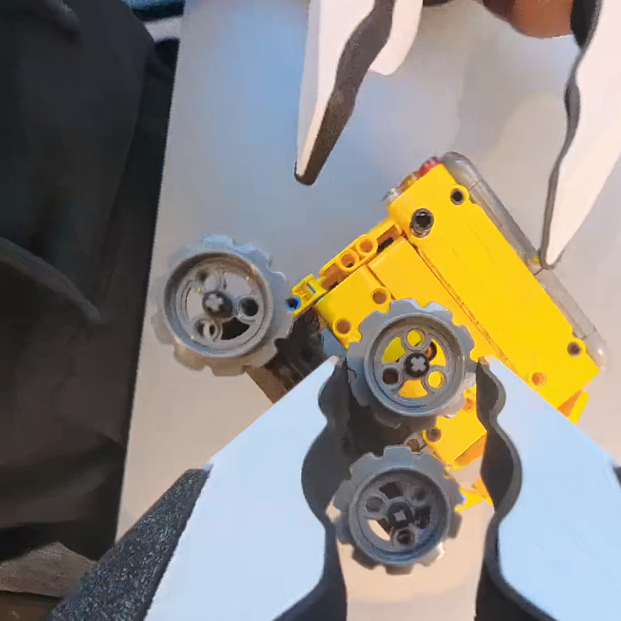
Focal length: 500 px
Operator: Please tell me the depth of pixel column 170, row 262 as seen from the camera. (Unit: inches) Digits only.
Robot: 6.0
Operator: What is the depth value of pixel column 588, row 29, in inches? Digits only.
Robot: 5.6
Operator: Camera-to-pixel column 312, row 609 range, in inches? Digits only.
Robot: 2.5
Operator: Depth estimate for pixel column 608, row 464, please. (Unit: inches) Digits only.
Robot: 3.2
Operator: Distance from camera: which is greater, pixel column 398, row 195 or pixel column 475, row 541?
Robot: pixel column 475, row 541
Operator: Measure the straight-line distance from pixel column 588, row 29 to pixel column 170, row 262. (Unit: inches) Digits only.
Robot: 5.2
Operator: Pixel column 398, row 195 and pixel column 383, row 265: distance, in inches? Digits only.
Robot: 1.0
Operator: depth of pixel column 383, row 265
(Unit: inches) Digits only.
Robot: 6.8
